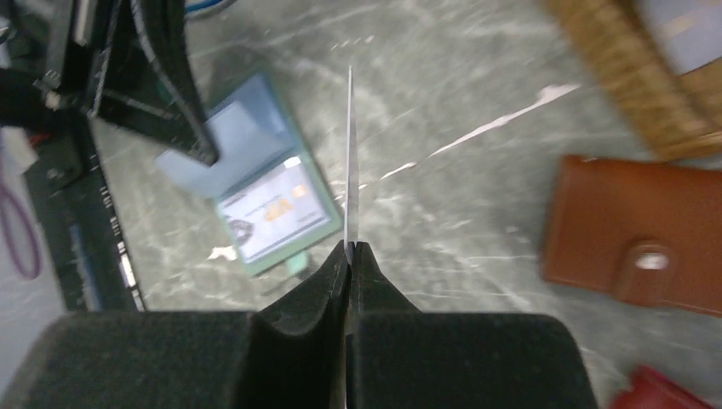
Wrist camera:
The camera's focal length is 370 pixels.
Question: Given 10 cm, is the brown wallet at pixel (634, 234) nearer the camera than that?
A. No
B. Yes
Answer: A

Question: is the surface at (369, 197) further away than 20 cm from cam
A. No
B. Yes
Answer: B

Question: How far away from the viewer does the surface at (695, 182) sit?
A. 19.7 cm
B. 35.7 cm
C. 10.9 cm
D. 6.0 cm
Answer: A

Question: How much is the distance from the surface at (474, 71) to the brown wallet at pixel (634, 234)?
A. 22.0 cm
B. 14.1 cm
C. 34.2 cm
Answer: B

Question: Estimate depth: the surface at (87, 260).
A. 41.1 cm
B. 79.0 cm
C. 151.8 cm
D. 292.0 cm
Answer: A

